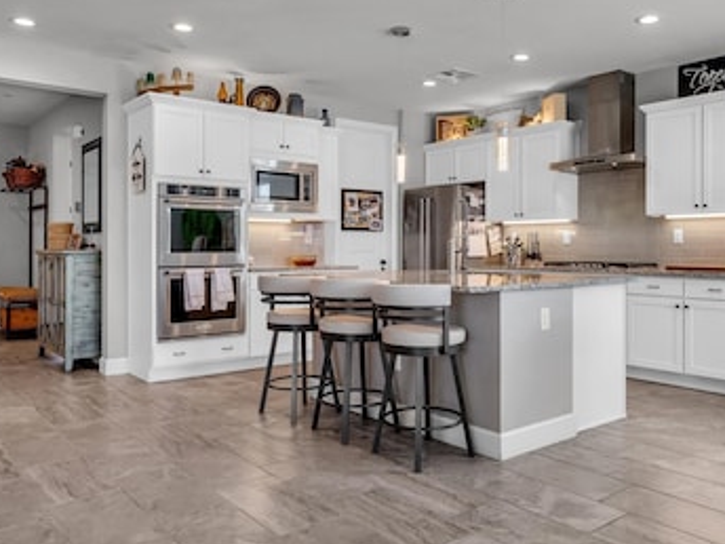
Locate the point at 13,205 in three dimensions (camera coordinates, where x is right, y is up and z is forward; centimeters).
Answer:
(-444, 86, 874)

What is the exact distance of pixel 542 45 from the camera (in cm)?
490

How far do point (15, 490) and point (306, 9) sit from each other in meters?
3.16

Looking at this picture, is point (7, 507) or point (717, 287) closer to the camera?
point (7, 507)

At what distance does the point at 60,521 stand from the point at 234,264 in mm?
3157

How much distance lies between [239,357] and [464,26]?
3231 mm

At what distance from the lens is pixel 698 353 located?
15.5ft

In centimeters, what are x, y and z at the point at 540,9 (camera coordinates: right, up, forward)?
(116, 171, 416)

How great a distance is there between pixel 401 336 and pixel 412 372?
25.9 inches

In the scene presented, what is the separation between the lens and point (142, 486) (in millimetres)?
3023

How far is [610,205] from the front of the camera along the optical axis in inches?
233

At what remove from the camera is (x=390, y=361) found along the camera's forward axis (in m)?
3.35

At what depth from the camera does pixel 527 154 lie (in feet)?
20.7

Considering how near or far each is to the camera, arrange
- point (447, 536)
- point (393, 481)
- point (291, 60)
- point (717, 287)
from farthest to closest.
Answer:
1. point (291, 60)
2. point (717, 287)
3. point (393, 481)
4. point (447, 536)

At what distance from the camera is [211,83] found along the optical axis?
5924 millimetres

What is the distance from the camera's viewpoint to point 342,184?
21.9 ft

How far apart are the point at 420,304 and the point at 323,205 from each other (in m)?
3.43

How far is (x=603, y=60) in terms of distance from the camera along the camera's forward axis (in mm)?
5244

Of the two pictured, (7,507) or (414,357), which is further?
(414,357)

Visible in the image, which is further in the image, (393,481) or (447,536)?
(393,481)

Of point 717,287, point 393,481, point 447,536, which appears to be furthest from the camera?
point 717,287

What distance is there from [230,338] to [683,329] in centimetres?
362

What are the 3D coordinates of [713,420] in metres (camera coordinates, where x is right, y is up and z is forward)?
(2.18, -0.92, 3.97)
